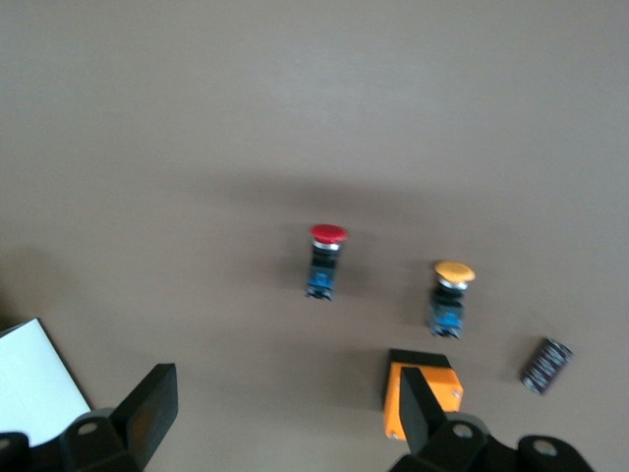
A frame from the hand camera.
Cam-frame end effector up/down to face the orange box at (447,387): down
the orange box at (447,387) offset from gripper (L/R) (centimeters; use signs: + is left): -15.4
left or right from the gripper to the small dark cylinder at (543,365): right
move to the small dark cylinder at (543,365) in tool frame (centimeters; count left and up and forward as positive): [-27.7, -12.1, 26.1]
